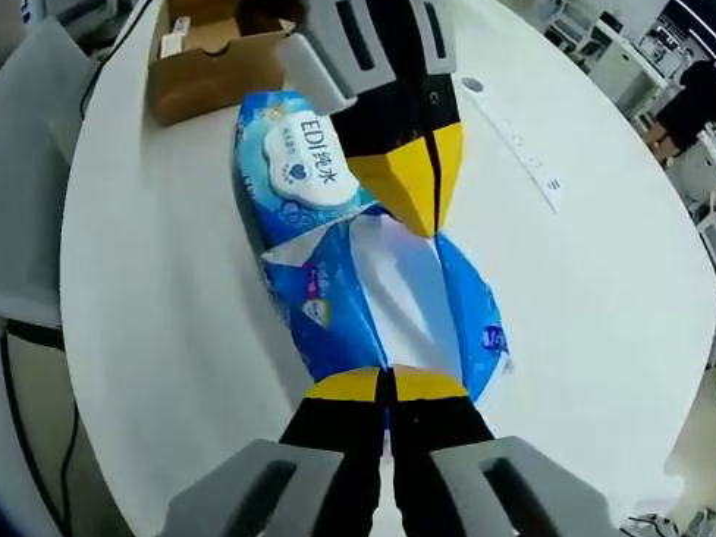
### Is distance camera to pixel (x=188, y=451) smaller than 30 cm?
yes

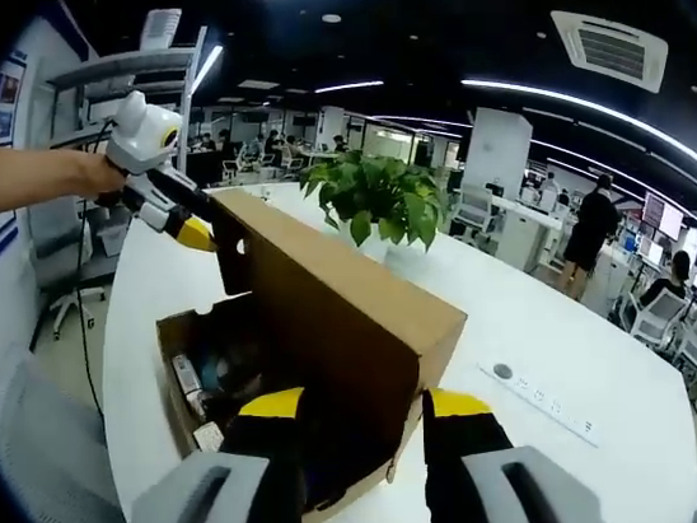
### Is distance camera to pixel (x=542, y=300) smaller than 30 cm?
no

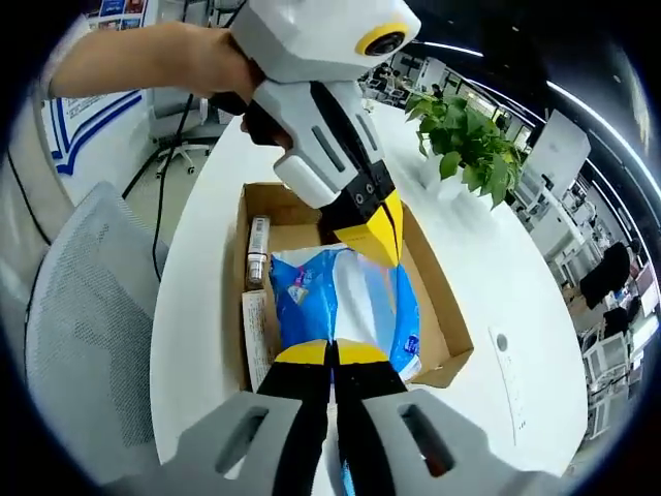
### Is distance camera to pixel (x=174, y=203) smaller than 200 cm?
yes

